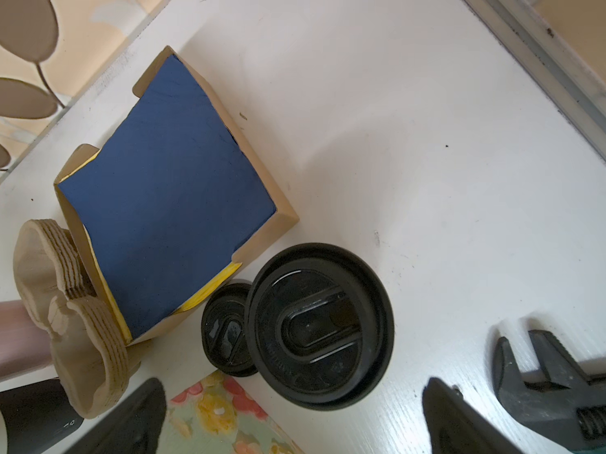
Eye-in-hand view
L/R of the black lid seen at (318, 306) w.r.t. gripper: right
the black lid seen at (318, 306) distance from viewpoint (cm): 14.8
